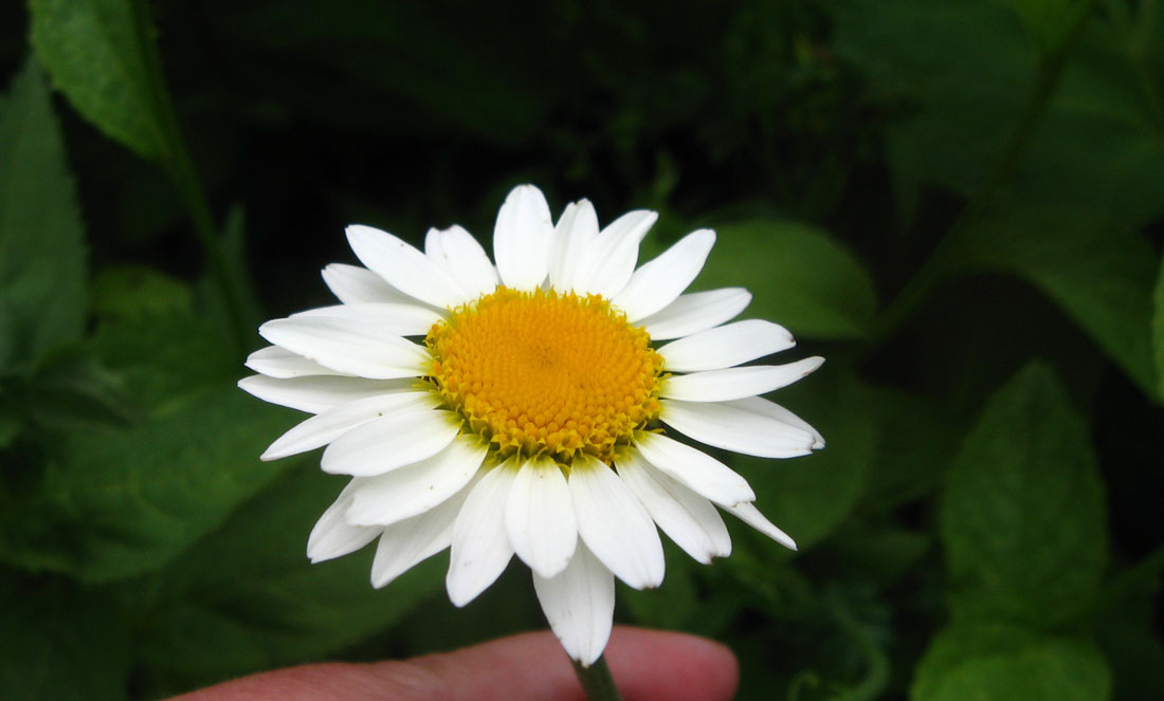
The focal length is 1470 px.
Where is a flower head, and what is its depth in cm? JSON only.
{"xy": [532, 408], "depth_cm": 14.5}
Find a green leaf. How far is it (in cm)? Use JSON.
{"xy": [1025, 506], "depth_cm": 19.3}
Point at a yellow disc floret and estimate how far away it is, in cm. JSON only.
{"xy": [546, 373], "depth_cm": 14.8}
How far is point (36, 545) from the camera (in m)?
0.17
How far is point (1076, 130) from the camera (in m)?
0.23
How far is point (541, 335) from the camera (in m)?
0.15
